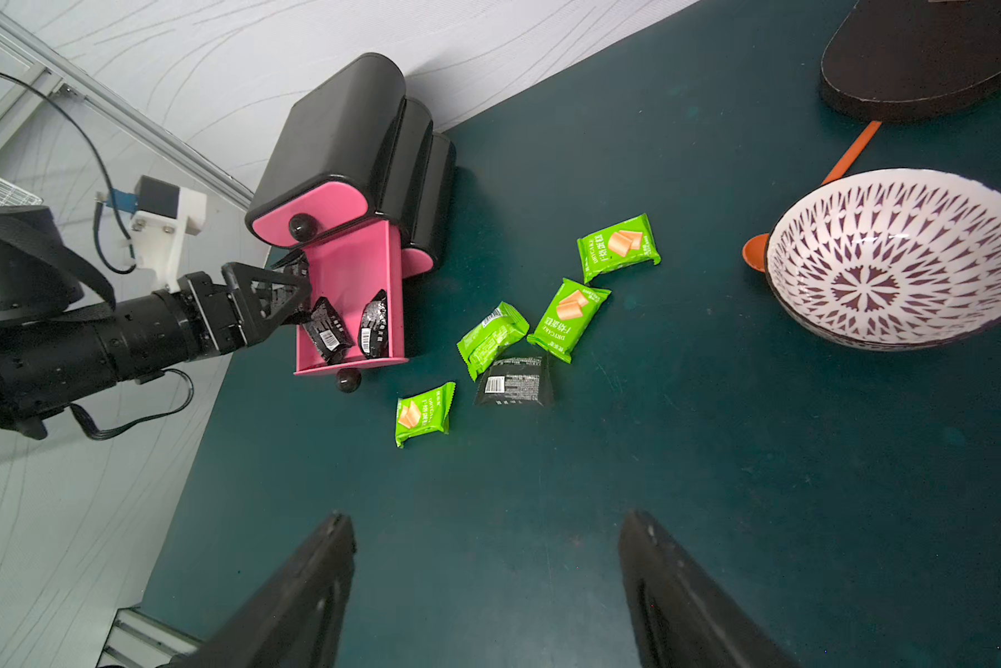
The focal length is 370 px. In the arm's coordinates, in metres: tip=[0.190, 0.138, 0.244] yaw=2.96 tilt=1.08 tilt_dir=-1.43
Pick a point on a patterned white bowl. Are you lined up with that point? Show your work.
Patterned white bowl: pixel (884, 251)
Going straight down, the gripper lands at: (644, 555)
Offset right in the picture ≈ 0.196 m
Offset up in the picture ≈ 0.170 m
Picture right, in the arm's axes = (cos(yaw), sin(yaw)) = (cos(2.96), sin(2.96)) = (-0.984, 0.181)
Picture up, in the arm's axes = (-sin(yaw), cos(yaw)) = (-0.181, -0.984)
Move = offset right * picture right + offset up * picture up = 0.196 * (-0.984, 0.181) + 0.170 * (-0.181, -0.984) = (-0.224, -0.132) m
Goal = tip + move = (0.190, 0.138) + (-0.224, -0.132) = (-0.034, 0.006) m
Length of the move = sqrt((-0.224)^2 + (-0.132)^2) = 0.260 m
Lined up (within 0.02 m)? 0.260 >= 0.02, so no
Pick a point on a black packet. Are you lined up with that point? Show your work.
Black packet: pixel (513, 381)
Going straight down, the gripper lands at: (644, 555)
Offset right in the picture ≈ -0.089 m
Offset up in the picture ≈ 0.138 m
Picture right, in the arm's axes = (cos(yaw), sin(yaw)) = (cos(2.96), sin(2.96)) = (-0.984, 0.181)
Picture up, in the arm's axes = (-sin(yaw), cos(yaw)) = (-0.181, -0.984)
Move = offset right * picture right + offset up * picture up = -0.089 * (-0.984, 0.181) + 0.138 * (-0.181, -0.984) = (0.063, -0.152) m
Goal = tip + move = (0.190, 0.138) + (0.063, -0.152) = (0.253, -0.014) m
Length of the move = sqrt(0.063^2 + (-0.152)^2) = 0.165 m
Lined up (within 0.02 m)? 0.165 >= 0.02, so no
